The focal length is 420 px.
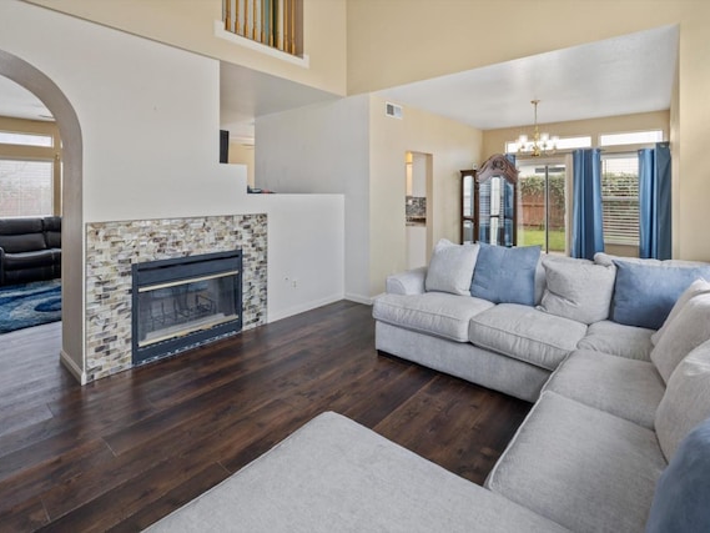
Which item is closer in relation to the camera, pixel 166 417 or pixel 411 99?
pixel 166 417

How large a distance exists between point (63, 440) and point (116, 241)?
1.49 meters

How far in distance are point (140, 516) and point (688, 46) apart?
14.8ft

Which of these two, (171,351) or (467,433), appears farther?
(171,351)

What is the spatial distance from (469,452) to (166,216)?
3000mm

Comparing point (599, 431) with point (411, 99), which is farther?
point (411, 99)

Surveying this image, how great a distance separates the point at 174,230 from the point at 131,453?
1949mm

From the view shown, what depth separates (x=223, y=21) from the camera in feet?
13.3

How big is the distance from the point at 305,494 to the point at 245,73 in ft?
13.9

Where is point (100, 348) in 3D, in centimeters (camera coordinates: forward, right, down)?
(328, -195, 63)

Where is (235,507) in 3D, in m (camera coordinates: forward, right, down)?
(1.17, -0.33, 0.67)

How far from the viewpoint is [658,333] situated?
227 centimetres

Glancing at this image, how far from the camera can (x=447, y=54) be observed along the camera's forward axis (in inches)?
170

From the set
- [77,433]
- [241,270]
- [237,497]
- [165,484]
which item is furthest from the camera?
[241,270]

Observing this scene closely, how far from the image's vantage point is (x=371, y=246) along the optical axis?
5.23 meters

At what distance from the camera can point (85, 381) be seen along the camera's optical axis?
3.18 meters

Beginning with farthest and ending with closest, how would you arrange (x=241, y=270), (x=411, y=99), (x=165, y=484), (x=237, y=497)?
(x=411, y=99) → (x=241, y=270) → (x=165, y=484) → (x=237, y=497)

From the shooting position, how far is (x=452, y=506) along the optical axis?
116 cm

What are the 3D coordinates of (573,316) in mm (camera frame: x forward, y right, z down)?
(2890, 1546, 352)

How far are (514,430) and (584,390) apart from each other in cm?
67

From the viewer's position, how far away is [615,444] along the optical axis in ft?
4.78

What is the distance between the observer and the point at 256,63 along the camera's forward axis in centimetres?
427

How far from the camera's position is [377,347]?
11.9 feet
